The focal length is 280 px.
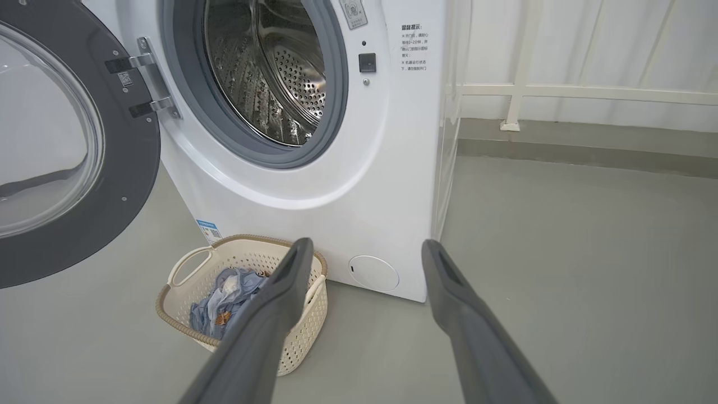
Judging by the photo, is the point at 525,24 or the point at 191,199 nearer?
the point at 191,199

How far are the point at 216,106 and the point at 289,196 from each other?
0.705ft

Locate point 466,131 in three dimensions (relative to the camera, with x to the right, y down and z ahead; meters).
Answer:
(0.437, -0.277, 1.137)

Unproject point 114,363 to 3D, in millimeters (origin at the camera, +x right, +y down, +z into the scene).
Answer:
(-492, 331, 539)

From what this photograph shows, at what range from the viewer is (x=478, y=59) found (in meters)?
1.059

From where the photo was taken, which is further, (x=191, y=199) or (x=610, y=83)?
(x=610, y=83)

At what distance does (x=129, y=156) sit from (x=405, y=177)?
0.465 meters

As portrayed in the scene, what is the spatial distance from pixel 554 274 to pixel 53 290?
4.179 ft

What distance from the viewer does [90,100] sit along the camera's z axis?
0.407 meters

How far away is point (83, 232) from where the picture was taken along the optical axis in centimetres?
44.9

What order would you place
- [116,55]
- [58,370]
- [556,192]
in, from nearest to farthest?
[116,55]
[58,370]
[556,192]

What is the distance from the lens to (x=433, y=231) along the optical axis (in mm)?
461

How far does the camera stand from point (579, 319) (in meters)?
0.519

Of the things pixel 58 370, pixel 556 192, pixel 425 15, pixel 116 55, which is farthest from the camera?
pixel 556 192

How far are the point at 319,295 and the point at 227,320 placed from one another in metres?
0.223

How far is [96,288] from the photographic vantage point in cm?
71.2

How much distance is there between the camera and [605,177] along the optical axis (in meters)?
0.903

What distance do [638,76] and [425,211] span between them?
1.095 m

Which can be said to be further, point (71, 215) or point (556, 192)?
point (556, 192)

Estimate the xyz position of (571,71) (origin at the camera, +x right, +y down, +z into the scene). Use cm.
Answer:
(77.5, -46.5, 99.8)

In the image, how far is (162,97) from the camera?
1.601 ft

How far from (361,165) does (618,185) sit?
3.012 feet

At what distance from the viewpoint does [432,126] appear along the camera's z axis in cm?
34.9
